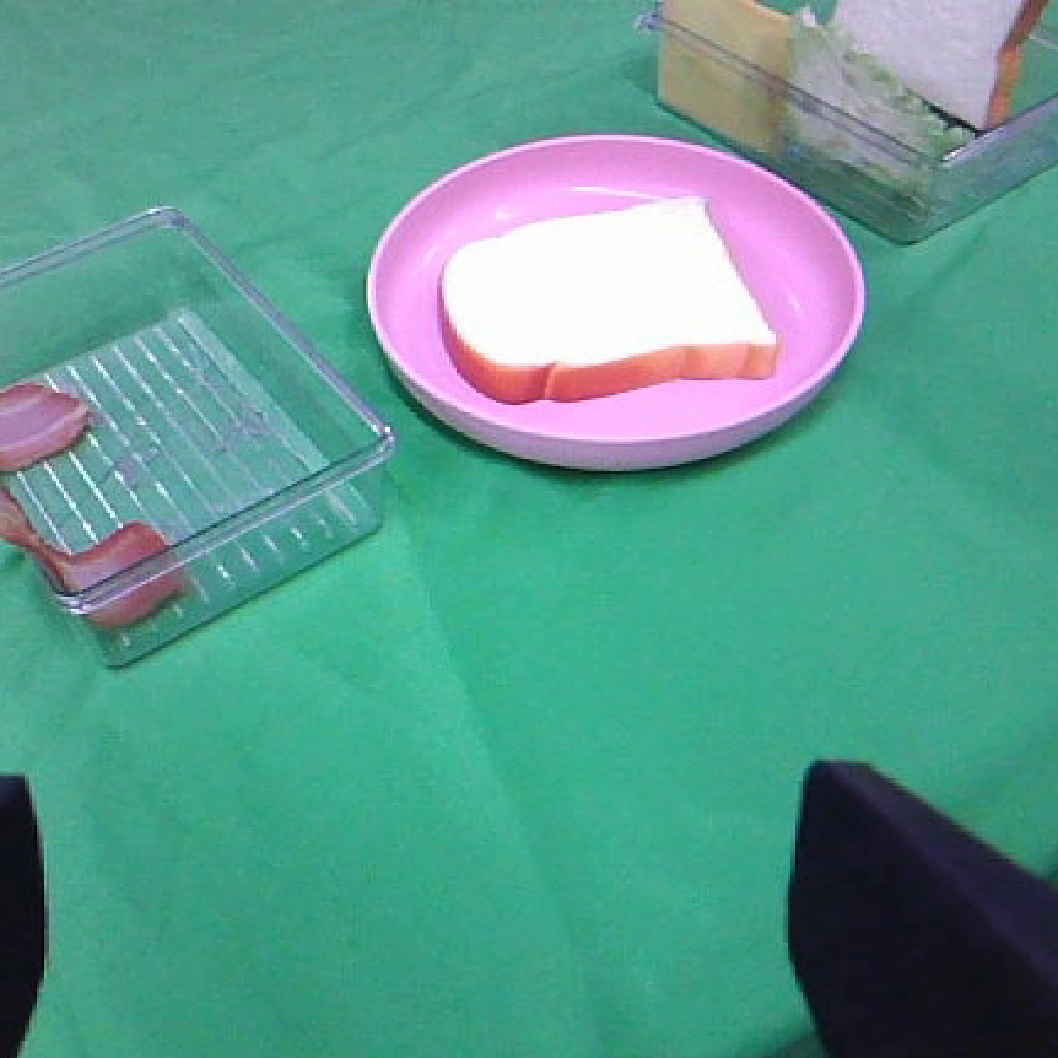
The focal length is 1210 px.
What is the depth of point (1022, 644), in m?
0.43
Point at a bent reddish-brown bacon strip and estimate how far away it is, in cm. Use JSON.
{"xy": [20, 423], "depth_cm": 52.5}
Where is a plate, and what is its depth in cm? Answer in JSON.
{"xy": [796, 258], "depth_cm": 54.6}
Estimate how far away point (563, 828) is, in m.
0.39
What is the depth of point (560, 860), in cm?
38.4
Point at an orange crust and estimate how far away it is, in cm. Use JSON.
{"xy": [703, 362], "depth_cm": 50.8}
